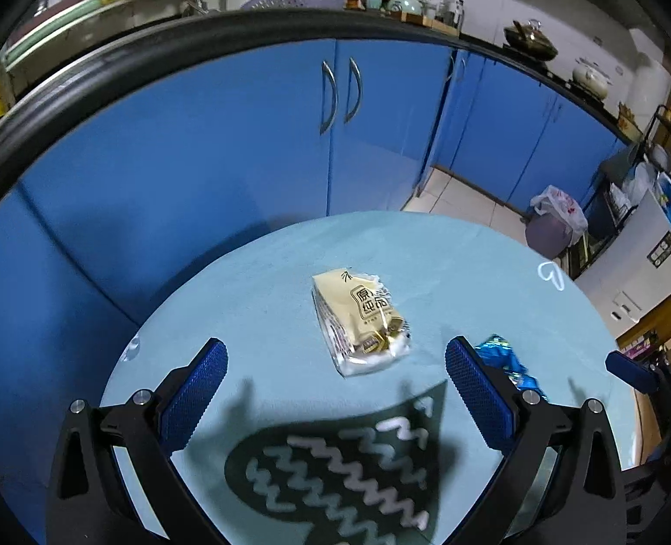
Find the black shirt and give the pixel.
no black shirt in this image

